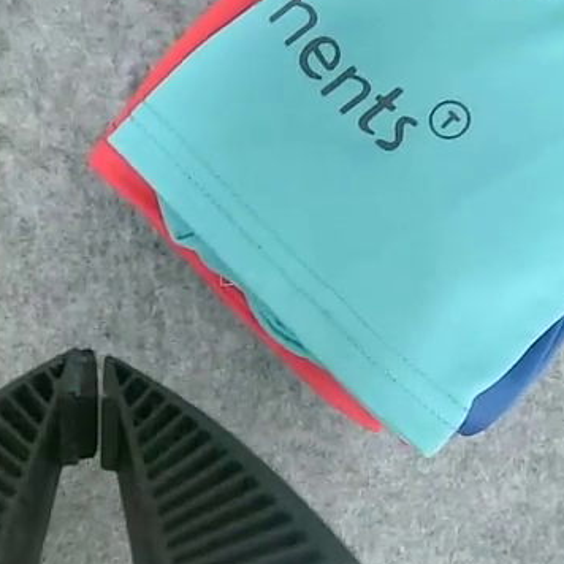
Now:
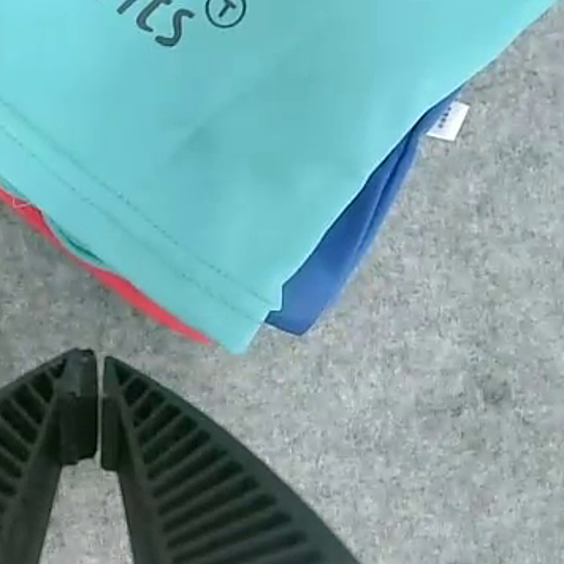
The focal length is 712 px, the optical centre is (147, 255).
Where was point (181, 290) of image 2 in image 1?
[381, 388]
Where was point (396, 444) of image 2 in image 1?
[533, 550]
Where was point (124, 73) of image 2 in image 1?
[342, 171]
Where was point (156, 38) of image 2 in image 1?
[376, 141]
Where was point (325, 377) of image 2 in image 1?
[469, 474]
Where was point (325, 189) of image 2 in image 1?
[533, 305]
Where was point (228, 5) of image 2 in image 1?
[453, 117]
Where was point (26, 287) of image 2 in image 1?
[192, 351]
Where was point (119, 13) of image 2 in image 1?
[342, 113]
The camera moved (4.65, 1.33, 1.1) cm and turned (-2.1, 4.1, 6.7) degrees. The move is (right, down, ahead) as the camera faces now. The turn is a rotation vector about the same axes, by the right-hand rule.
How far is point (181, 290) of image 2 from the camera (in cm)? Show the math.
Same point in image 1: (381, 388)
Lens distortion: small
With the camera's turn undone = (381, 388) rotated by (2.1, -4.1, -6.7) degrees = (337, 334)
Disparity in x = 337 - 181 = 156 px
Pixels from centre = 337 - 147 = 190 px
Depth = (focal length * move right - pixels from centre * move ahead) / disparity = (712 * 4.65 - 190 * 1.1) / 156 = (3310.8 - 209) / 156 = 3101.8 / 156 = 19.9 cm
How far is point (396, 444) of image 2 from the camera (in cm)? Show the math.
Same point in image 1: (533, 550)
Lens distortion: small
With the camera's turn undone = (533, 550) rotated by (2.1, -4.1, -6.7) degrees = (493, 468)
Disparity in x = 493 - 396 = 97 px
Pixels from centre = 493 - 147 = 346 px
Depth = (focal length * move right - pixels from centre * move ahead) / disparity = (712 * 4.65 - 346 * 1.1) / 97 = (3310.8 - 380.6) / 97 = 2930.2 / 97 = 30.2 cm
